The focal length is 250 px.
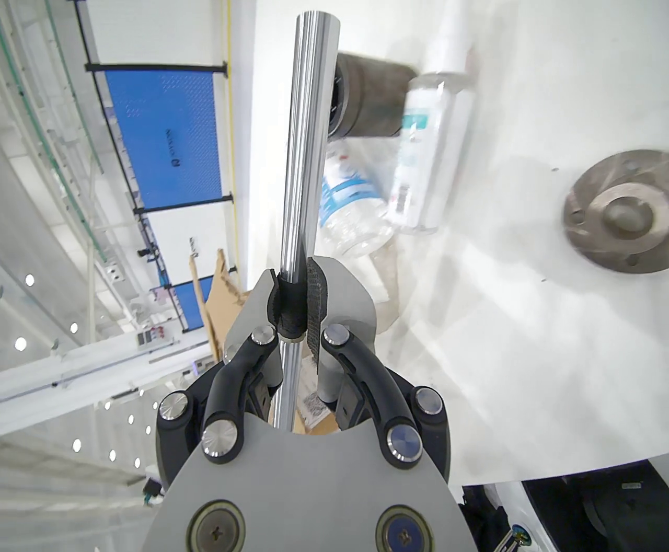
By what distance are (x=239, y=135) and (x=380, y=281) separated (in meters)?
2.721

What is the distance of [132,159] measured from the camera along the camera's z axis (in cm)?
245.9

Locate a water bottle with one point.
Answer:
[350,203]

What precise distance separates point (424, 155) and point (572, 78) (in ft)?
0.259

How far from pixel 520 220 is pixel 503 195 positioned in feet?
0.062

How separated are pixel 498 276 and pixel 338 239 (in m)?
0.126

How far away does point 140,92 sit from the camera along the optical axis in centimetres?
212.6

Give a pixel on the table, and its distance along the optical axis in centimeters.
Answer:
(521, 338), 16.2 centimeters

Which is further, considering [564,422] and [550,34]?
[564,422]

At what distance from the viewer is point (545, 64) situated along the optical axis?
11.5 centimetres

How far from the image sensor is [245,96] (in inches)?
81.94

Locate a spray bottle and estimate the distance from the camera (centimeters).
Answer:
(435, 146), 14.8 centimeters

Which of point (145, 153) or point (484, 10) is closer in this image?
point (484, 10)

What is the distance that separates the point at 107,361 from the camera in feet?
12.588

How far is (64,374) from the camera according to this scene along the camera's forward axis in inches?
137.83

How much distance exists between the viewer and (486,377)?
19.2 cm

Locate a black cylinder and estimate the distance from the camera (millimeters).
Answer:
(371, 98), 159 millimeters

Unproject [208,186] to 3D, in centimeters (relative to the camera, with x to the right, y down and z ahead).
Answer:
(-138.3, -97.5, 305.5)

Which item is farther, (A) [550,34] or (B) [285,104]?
(B) [285,104]

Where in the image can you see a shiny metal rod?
(308, 131)

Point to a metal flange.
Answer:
(619, 211)

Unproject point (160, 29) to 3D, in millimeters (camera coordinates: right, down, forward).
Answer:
(-1302, -1933, 1888)

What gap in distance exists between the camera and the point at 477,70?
14.3 cm
